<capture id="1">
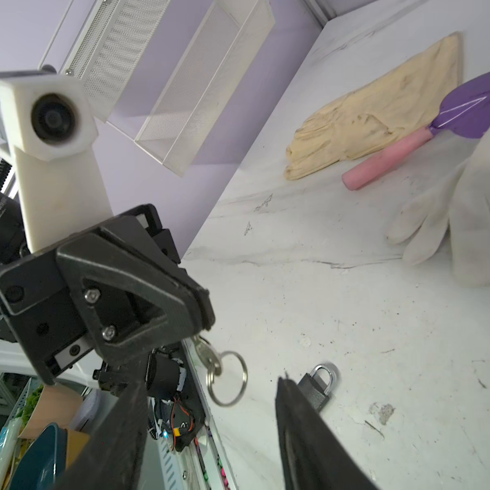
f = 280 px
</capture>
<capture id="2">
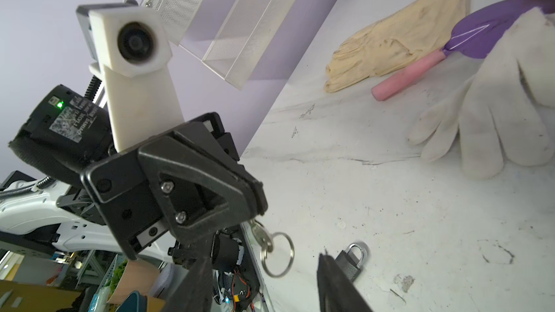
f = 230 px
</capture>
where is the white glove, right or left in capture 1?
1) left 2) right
2) right
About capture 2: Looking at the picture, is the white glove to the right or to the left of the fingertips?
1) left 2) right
2) right
